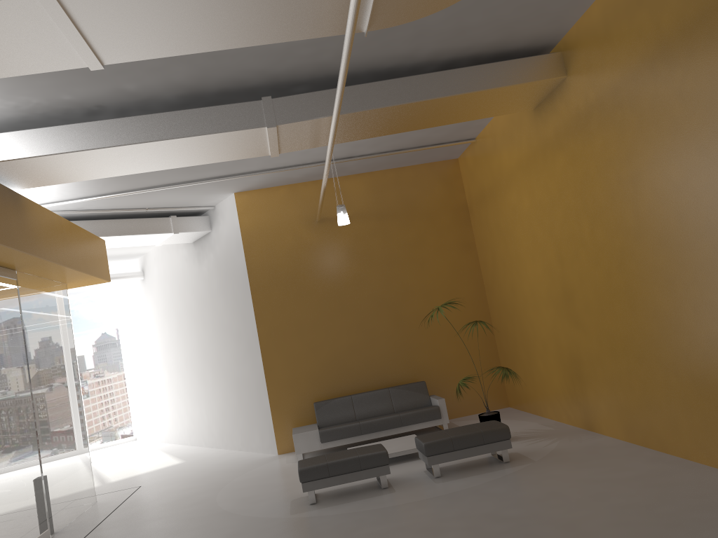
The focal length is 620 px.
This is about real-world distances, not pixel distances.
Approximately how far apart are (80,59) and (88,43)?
0.82ft

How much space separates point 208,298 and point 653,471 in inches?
336

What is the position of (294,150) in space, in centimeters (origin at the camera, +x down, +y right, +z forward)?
(-142, -77, 742)

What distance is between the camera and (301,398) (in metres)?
10.5

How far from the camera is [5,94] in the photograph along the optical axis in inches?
227

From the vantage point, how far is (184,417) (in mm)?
13674

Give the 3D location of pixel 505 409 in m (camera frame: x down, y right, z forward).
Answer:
(2.40, 2.50, 10.64)

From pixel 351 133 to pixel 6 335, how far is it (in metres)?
4.66

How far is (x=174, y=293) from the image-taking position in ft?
44.1

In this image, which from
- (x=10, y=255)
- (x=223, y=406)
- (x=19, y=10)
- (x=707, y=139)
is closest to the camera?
(x=19, y=10)

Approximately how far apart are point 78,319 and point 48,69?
13143 mm

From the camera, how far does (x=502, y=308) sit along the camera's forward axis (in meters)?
10.3

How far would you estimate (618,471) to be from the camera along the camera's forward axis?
5.92 metres

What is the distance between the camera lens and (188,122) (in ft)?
20.9

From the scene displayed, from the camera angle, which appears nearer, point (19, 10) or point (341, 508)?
point (19, 10)

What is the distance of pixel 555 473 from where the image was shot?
6244 millimetres

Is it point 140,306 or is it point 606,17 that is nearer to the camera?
point 606,17

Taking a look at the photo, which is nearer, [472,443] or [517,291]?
[472,443]

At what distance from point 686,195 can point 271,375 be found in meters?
7.12

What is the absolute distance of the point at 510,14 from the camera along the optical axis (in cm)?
604

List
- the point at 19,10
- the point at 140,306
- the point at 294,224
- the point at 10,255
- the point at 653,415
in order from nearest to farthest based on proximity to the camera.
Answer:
the point at 19,10, the point at 653,415, the point at 10,255, the point at 294,224, the point at 140,306

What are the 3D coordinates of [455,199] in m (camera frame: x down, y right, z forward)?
(-1.24, 1.73, 11.14)

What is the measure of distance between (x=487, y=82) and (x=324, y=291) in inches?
198
